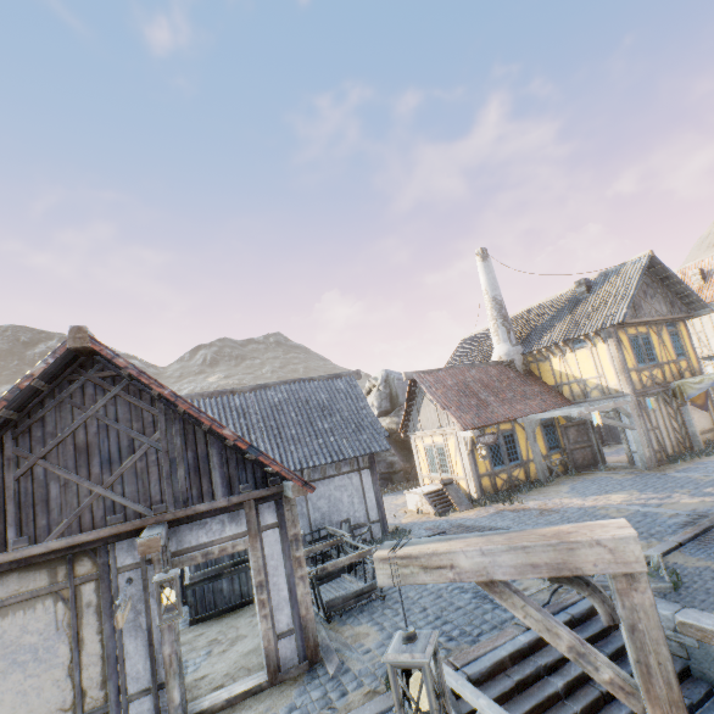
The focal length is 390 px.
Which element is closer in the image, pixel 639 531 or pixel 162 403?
pixel 162 403

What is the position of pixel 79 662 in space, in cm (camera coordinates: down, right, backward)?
(436, -393, -564)

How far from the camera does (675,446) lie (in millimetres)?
15863

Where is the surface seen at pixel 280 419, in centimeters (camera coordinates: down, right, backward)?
(216, -256, -1329)

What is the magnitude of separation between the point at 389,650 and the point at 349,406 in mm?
12015

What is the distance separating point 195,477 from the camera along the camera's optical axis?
21.4 feet

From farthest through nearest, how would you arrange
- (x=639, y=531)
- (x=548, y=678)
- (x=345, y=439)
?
(x=345, y=439) > (x=639, y=531) > (x=548, y=678)

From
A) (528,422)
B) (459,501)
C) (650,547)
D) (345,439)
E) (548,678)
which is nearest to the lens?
(548,678)

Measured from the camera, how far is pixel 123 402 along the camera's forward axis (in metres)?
6.41

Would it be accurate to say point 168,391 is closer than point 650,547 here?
Yes

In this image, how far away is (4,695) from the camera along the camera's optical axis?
531 centimetres

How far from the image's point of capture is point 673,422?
16.2 metres

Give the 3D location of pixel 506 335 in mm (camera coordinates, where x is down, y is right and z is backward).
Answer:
(-1070, 7856, -20199)

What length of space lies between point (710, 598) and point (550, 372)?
13667mm

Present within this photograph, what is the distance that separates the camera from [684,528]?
9024 millimetres

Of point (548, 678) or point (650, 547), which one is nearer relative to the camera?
point (548, 678)

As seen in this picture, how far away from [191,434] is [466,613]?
6090mm

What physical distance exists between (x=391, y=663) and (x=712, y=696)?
6917 mm

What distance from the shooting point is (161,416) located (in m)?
6.53

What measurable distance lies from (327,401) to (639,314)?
1395 cm

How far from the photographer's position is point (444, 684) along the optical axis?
2.35 metres

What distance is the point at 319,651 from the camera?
681 centimetres

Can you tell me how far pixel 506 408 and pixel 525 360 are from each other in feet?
14.1
